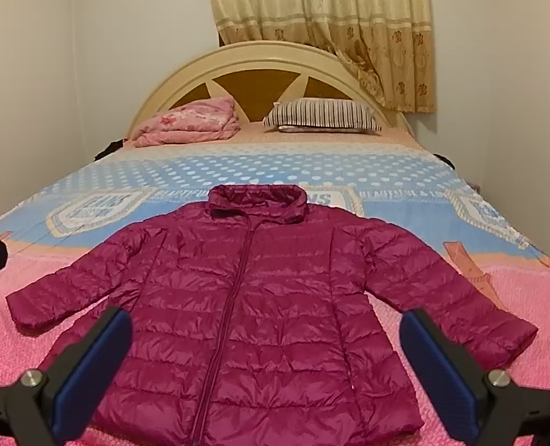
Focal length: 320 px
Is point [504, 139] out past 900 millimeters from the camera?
Yes.
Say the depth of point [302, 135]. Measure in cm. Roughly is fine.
164 centimeters.
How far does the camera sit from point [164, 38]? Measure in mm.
That's 1855 millimeters.
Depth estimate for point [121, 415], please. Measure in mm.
262 millimeters.
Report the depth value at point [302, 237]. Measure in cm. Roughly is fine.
It's about 60 centimeters away.
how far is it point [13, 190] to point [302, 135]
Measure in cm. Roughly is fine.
Estimated: 183 centimeters.
